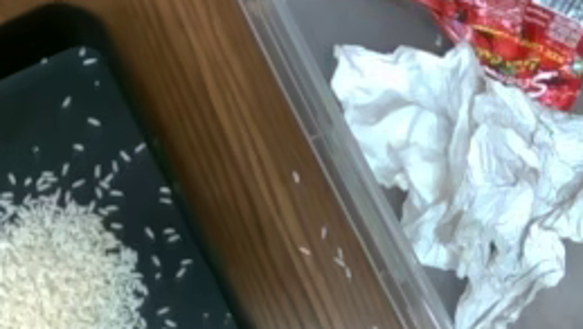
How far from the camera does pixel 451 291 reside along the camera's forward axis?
1.304ft

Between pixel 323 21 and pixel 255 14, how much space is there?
0.038 meters

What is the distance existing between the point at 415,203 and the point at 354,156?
43mm

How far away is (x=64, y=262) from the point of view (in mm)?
398

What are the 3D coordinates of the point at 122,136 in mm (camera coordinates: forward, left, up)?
(409, 92, 14)

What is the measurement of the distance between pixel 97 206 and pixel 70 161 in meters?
0.029

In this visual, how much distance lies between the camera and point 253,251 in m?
0.406

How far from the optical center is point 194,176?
41.0 centimetres

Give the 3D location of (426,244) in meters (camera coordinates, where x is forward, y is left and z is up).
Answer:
(0.383, -0.071, -0.043)

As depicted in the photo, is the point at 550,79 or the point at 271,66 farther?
the point at 271,66

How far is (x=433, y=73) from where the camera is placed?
391 millimetres

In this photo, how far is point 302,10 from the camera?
1.380 ft

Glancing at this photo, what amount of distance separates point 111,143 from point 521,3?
23.1 cm

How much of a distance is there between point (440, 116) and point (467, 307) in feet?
0.340

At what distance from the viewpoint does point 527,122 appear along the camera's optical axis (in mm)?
387

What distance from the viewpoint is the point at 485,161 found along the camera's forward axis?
0.372 meters

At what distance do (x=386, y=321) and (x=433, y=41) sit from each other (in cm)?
15.9

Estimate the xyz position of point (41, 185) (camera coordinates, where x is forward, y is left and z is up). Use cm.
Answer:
(40.4, 13.5, -1.3)

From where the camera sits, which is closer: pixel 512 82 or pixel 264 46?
pixel 512 82

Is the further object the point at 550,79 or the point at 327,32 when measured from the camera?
the point at 327,32

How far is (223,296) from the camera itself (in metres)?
0.399
